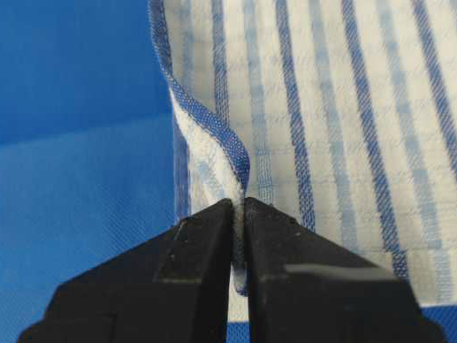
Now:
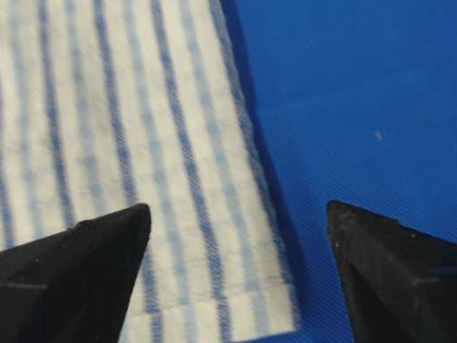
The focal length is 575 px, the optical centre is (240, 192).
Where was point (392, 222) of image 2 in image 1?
on the gripper
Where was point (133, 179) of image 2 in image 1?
[374, 109]
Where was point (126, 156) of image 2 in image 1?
[365, 85]
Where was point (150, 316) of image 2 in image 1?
[392, 255]
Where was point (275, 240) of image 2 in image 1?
out of view
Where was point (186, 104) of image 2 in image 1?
[438, 32]
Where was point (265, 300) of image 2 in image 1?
out of view
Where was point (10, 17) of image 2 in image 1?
out of view
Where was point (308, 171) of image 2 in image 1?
out of view
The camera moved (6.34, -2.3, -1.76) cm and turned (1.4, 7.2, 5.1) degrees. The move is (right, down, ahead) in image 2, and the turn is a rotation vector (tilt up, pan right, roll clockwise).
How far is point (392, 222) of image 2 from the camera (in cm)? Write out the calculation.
In image 1: it moves with the camera, so can't triangulate
Estimated depth ≈ 12.6 cm
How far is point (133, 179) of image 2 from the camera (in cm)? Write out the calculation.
In image 1: (374, 109)
Lens distortion: small
With the camera's turn undone = (374, 109) rotated by (-1.4, -7.2, -5.1) degrees = (292, 117)
Disparity in x = 292 − 133 = 159 px
Pixels from centre = 292 − 240 = 52 px
Depth = (focal length × move right − pixels from centre × move ahead) ÷ disparity = (575 × 6.34 − 52 × (-1.76)) ÷ 159 = (3645.5 − (-91.52)) ÷ 159 = 3737.02 ÷ 159 = 23.5 cm
